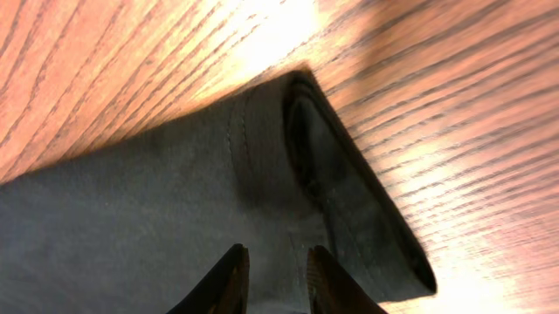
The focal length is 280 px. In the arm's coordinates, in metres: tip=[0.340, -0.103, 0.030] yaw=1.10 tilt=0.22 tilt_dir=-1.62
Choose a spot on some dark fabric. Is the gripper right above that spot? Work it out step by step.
Dark fabric: pixel (247, 174)
Spot straight below the gripper: (292, 199)
Offset right in the image ≈ -0.021 m
Offset up in the image ≈ 0.010 m
Image right, in the arm's axes = (cos(yaw), sin(yaw)) = (cos(1.10), sin(1.10)) = (0.454, 0.891)
Image up, in the arm's axes = (-sin(yaw), cos(yaw)) = (-0.891, 0.454)
Move = offset right * image right + offset up * image up = -0.021 * (0.454, 0.891) + 0.010 * (-0.891, 0.454) = (-0.018, -0.014) m
New position = tip + move = (0.340, -0.103) + (-0.018, -0.014) = (0.322, -0.117) m
Length of the move = sqrt((-0.018)^2 + (-0.014)^2) = 0.023 m
Lined up (within 0.02 m)? 0.023 >= 0.02, so no
